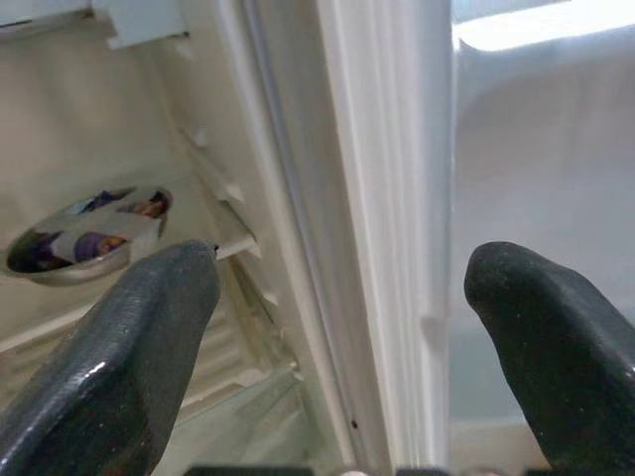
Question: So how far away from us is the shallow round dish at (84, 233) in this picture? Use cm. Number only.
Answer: 39.1

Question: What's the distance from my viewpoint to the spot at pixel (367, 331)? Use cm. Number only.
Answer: 22.2

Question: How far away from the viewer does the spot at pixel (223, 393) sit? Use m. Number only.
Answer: 0.461

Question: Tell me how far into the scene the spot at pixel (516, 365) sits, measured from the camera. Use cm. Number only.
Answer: 8.2

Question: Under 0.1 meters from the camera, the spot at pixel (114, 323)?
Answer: Yep.

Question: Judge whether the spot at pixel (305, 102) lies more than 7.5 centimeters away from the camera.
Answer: Yep.

